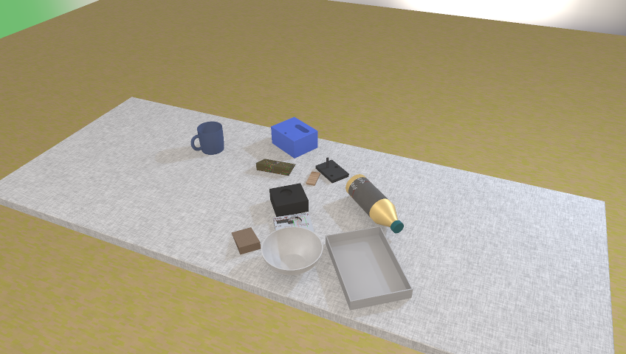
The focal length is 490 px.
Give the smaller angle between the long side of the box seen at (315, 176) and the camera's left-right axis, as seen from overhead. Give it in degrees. ~73°
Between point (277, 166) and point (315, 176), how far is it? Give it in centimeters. ~11.2 cm
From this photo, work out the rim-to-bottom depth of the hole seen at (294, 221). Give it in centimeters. ~0.6 cm
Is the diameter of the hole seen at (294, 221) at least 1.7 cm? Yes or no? yes
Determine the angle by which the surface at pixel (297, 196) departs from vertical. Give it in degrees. ~90°
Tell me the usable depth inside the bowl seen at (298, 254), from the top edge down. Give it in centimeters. ~4.9 cm
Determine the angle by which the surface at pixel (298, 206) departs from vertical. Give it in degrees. ~0°
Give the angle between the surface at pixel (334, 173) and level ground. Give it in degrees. ~1°
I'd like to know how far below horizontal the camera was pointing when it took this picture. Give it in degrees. ~36°
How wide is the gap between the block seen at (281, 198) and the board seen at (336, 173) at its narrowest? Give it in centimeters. ~9.7 cm
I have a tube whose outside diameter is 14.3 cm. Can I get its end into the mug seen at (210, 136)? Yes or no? no
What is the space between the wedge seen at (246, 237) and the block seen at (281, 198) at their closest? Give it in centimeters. ~7.0 cm
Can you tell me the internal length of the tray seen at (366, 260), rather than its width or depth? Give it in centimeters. ~19.6 cm
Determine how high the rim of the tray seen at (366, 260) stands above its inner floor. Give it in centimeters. ~2.6 cm
